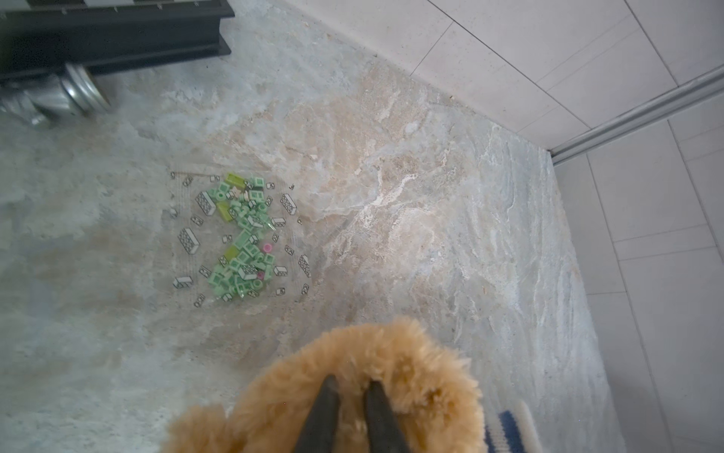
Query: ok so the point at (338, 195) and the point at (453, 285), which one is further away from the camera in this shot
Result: My answer is the point at (453, 285).
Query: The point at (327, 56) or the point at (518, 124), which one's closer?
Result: It's the point at (327, 56).
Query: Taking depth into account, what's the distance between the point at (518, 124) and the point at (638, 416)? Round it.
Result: Somewhere around 23 in.
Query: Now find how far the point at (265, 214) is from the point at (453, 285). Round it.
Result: 10 in or so.
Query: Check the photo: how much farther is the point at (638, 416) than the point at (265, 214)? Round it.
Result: That's about 10 in.
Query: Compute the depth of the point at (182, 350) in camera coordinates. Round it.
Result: About 7 in.
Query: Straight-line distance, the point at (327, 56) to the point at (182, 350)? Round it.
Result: Straight line: 13 in.
